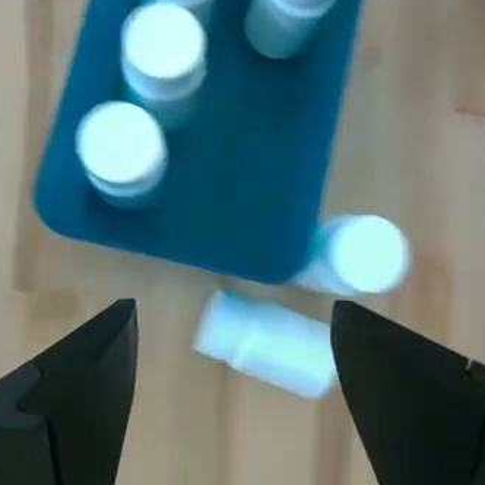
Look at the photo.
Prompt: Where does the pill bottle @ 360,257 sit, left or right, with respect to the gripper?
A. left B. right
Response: B

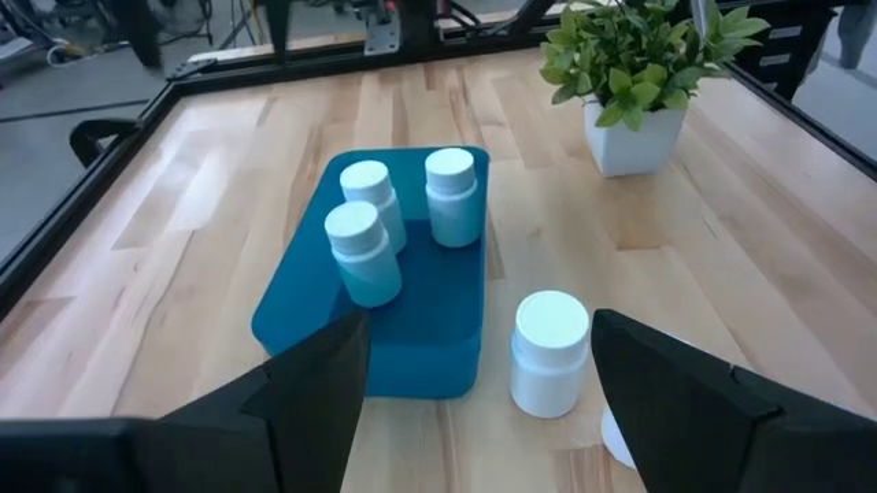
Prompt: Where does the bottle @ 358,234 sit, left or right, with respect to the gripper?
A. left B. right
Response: A

